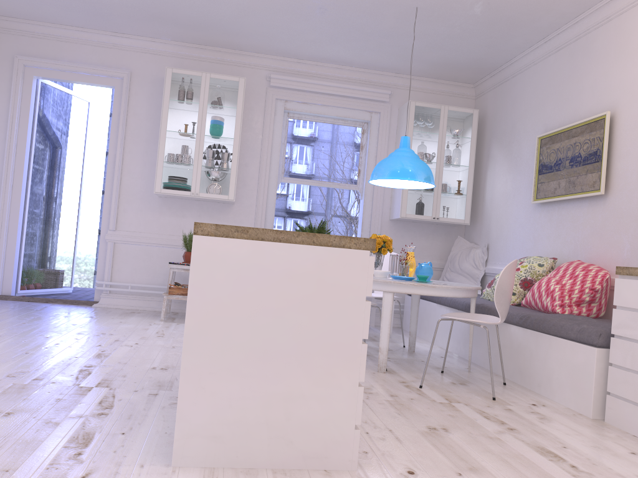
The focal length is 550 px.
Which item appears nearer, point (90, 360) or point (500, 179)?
point (90, 360)

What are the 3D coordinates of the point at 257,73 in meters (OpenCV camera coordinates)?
(-0.70, -1.86, 6.22)

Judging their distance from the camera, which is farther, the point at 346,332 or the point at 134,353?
the point at 134,353

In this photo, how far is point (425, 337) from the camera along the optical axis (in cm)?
554

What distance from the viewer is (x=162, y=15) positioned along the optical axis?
211 inches

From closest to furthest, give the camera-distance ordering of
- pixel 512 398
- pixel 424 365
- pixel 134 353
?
pixel 512 398
pixel 134 353
pixel 424 365

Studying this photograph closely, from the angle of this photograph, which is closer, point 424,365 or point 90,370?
point 90,370

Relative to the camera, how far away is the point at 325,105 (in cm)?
637

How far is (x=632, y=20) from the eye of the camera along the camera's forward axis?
4.07 m

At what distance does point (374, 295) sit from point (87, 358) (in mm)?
2579

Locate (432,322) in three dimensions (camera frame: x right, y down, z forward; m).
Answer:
(1.11, 0.82, 5.38)

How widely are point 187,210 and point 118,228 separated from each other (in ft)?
2.45

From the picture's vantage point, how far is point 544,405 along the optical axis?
3.23 m

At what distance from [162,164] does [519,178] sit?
3.59 meters

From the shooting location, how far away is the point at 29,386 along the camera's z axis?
2692mm

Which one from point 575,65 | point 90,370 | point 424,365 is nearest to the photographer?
point 90,370

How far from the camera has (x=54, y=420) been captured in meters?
2.25

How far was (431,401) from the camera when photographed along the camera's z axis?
10.2 ft

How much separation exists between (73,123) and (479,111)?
4.84 meters

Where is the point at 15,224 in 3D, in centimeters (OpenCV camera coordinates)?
(-320, -15, 582)

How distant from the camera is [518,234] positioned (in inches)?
212

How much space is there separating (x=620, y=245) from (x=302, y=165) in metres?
3.53

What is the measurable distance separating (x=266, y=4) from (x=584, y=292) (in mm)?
3535
